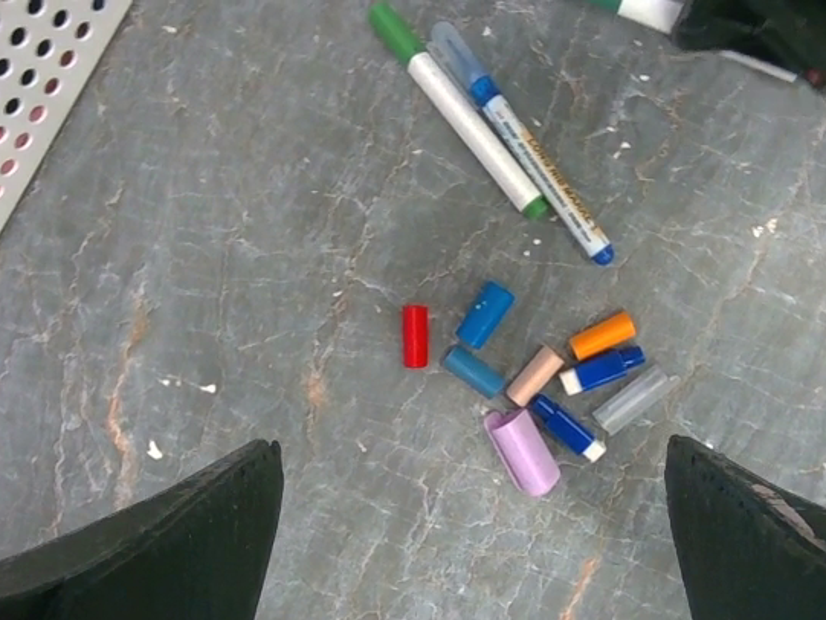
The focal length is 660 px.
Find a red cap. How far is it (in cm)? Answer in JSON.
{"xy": [413, 312], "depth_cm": 32.1}
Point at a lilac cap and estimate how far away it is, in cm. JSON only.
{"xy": [510, 428], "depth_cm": 31.2}
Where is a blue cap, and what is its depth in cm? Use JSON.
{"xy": [484, 316], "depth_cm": 31.3}
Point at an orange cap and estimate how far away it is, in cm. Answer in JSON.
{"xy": [609, 332], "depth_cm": 31.4}
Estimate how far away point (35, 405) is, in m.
0.353
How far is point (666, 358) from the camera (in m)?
0.323
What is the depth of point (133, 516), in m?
0.098
